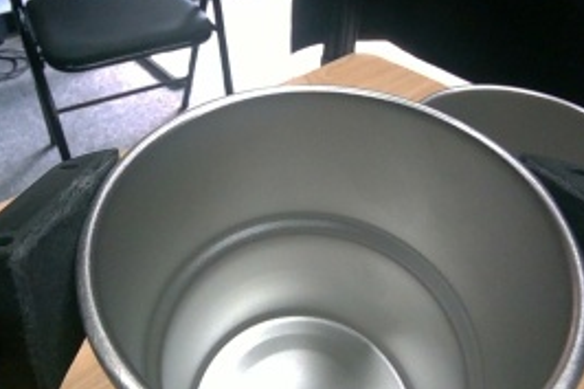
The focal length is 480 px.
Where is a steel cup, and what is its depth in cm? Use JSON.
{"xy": [332, 262], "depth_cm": 11.3}
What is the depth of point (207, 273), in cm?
10.3
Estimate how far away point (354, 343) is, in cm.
11.1
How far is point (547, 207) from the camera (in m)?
0.08
